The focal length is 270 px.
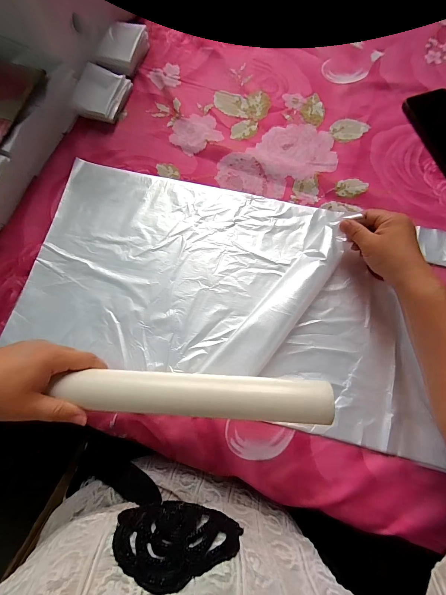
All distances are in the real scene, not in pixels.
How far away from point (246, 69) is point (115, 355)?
0.528 metres

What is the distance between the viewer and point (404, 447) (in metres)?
0.321

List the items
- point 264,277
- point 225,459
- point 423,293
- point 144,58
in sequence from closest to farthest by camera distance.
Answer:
point 423,293, point 225,459, point 264,277, point 144,58

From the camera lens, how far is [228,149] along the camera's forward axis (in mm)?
435

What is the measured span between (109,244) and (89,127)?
0.219 metres

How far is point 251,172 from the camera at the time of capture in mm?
426

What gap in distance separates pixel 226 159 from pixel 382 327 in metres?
0.337

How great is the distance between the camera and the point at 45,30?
0.391 metres

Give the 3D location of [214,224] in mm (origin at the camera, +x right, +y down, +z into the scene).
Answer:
(-12, -108, 402)

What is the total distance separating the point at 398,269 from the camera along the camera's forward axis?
0.300 metres

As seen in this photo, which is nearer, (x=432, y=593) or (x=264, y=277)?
(x=432, y=593)

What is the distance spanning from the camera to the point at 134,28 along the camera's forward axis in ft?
1.532

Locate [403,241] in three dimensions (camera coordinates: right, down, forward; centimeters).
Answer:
(20.2, -6.3, 30.6)

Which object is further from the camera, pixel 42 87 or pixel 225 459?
pixel 42 87

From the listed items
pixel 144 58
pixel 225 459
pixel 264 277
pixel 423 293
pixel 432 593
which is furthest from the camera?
pixel 144 58

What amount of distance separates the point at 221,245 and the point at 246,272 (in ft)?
0.178

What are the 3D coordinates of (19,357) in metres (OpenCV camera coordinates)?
(-0.178, 0.052, 0.239)

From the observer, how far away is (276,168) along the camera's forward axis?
42.4 centimetres

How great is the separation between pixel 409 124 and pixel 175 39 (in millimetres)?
440

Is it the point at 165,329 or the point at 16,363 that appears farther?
the point at 165,329

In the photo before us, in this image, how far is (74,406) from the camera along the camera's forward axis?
0.843 ft

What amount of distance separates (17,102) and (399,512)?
0.710 meters

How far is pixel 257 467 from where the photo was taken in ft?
1.044
